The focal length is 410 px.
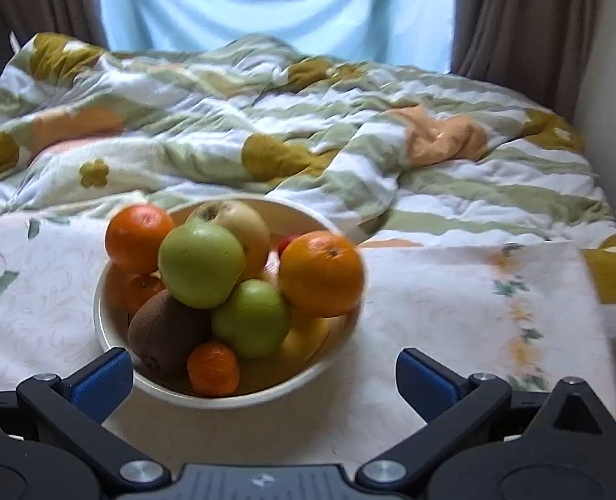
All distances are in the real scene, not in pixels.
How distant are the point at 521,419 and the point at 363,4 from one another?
57.74 inches

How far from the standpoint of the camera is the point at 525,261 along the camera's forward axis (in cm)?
35.2

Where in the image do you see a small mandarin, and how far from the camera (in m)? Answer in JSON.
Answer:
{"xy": [213, 368], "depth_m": 0.237}

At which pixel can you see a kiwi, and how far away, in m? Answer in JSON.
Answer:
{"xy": [167, 334], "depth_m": 0.249}

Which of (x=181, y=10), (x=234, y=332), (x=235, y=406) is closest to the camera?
(x=235, y=406)

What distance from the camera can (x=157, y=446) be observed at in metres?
0.23

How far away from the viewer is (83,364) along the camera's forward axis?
272 mm

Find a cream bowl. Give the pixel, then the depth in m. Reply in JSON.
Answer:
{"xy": [311, 367], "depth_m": 0.247}

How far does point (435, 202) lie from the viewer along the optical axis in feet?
2.37

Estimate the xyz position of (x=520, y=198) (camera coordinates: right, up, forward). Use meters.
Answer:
(0.408, 0.097, 0.711)

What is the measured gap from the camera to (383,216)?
0.69 m

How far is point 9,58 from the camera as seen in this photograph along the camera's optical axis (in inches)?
47.27

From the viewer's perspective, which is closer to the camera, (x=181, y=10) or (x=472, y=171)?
(x=472, y=171)

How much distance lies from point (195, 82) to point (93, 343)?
776 millimetres

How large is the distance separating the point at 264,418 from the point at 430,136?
2.335 feet

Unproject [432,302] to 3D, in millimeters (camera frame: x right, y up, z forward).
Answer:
(102, -42, 325)

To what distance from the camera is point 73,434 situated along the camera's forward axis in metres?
0.06

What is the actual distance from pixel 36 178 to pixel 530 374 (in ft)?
2.94

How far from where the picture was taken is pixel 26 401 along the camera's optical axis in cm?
6.9

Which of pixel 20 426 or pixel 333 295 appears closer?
pixel 20 426
